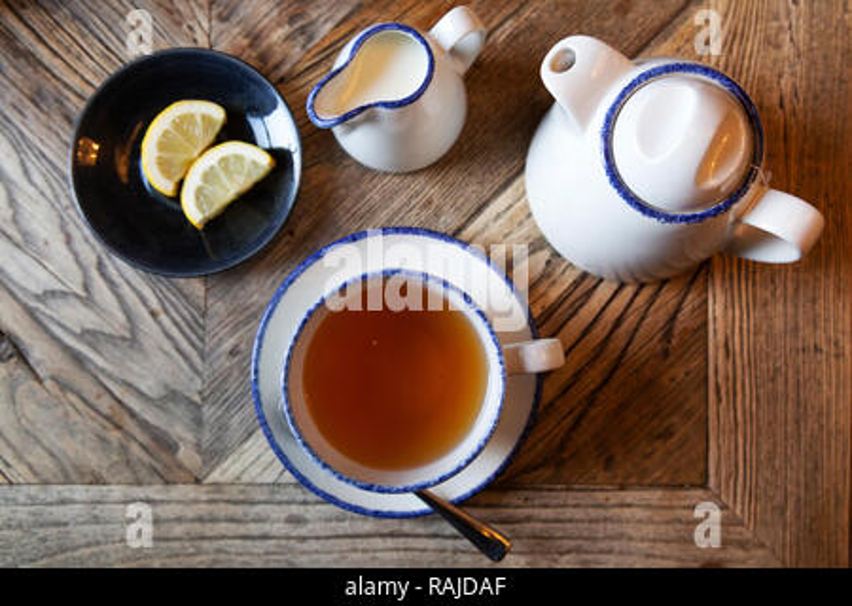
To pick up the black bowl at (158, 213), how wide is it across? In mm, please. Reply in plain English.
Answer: The estimated width of the black bowl at (158, 213) is 124 mm.
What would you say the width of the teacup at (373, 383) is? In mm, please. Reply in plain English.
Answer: In reality, the teacup at (373, 383) is 107 mm wide.
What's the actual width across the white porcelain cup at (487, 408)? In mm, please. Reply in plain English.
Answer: The real width of the white porcelain cup at (487, 408) is roughly 104 mm.
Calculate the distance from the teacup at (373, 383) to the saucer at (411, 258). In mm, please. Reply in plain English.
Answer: Going straight from the teacup at (373, 383) to the saucer at (411, 258) covers 69 mm.
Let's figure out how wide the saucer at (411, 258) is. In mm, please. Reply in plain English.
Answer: Edge to edge, the saucer at (411, 258) spans 150 mm.
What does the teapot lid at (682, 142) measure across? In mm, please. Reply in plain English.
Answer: The real-world width of the teapot lid at (682, 142) is close to 68 mm.
